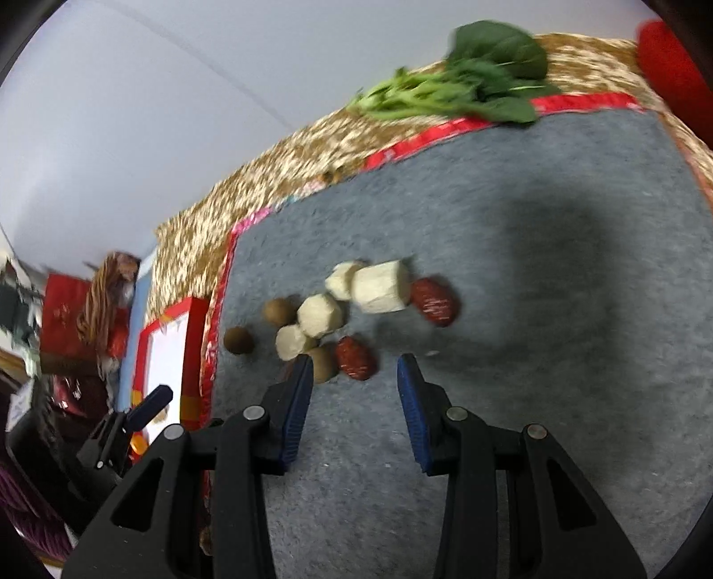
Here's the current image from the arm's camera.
Tell me how far into the scene the spot at pixel (284, 326) sits, measured from the camera. No need to be exact.
The range from the camera to the spot at pixel (284, 326) is 0.18 meters.
How far from the camera would you say the spot at pixel (317, 288) is? No need to be exact.
Measured from the camera, the spot at pixel (317, 288) is 0.19 meters away.
How far is the spot at pixel (432, 507) located from the spot at pixel (275, 275)? No need to be exact.
Taking depth into account, the spot at pixel (432, 507) and the spot at pixel (275, 275) are 0.20 meters apart.
Identify whichever of the spot at pixel (432, 507) and the spot at pixel (211, 330) lies farther from the camera.
Depth comparison of the spot at pixel (432, 507) and the spot at pixel (211, 330): the farther is the spot at pixel (211, 330).
From the camera, how far is the spot at pixel (328, 487)? No need to be exact.
The spot at pixel (328, 487) lies at roughly 0.14 meters from the camera.
Compute the depth of the spot at pixel (275, 275) in camera coordinates. No need to be exact.
The spot at pixel (275, 275) sits 0.22 meters from the camera.
Is the gap between the camera and the spot at pixel (270, 204) smaller than 0.5 meters? Reply YES or NO.
YES
